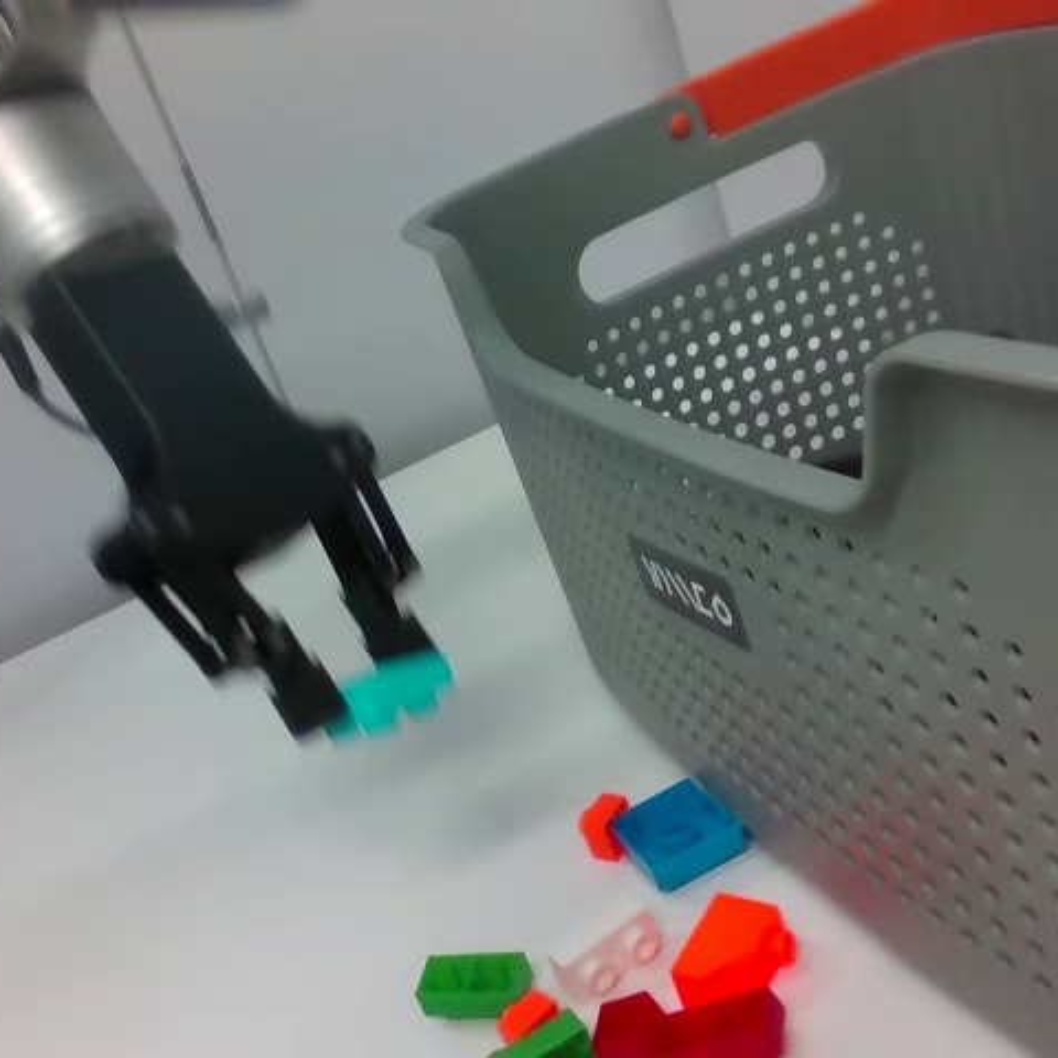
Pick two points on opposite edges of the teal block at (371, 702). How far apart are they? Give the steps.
Physical span ≈ 4.3 cm
Opposite edges: (327, 725), (447, 665)
Span in the image = √((447 − 327)² + (725 − 665)²) = 134 px
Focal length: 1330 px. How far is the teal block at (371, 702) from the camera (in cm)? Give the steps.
Depth = focal length × physical span ÷ span in the image = 1330 × 4.3 ÷ 134 = 42.7 cm
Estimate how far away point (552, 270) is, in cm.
51.0
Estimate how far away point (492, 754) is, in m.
0.522
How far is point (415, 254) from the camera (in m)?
0.829
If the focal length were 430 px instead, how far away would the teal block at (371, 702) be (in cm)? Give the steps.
Depth = focal length × physical span ÷ span in the image = 430 × 4.3 ÷ 134 = 13.8 cm
